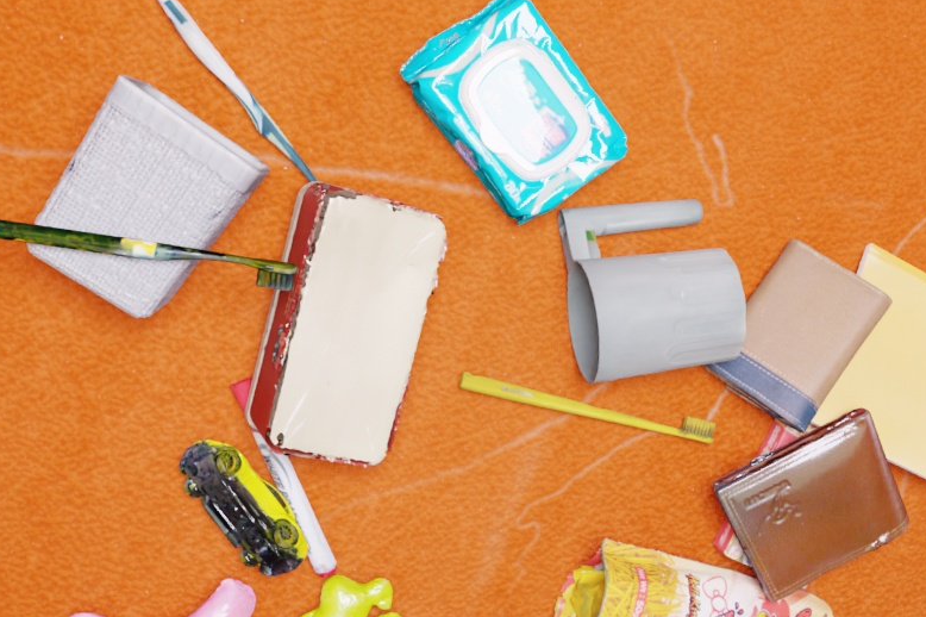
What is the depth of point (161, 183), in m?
0.609
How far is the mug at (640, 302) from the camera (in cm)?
74.3
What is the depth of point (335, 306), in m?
0.648
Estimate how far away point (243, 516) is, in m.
0.703
